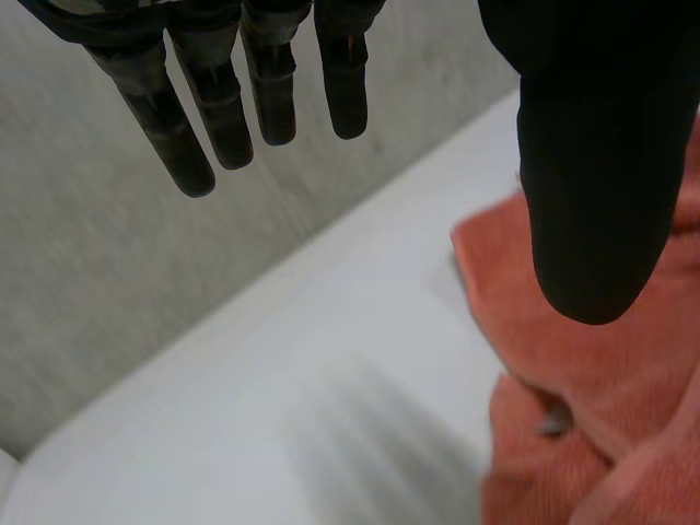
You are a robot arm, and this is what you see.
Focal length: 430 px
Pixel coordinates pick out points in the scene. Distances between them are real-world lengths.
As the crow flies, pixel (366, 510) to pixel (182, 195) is 55.9 cm.
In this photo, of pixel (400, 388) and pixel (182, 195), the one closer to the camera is pixel (400, 388).
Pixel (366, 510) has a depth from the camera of 28.7 cm.
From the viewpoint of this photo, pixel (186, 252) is 70.3 cm away.
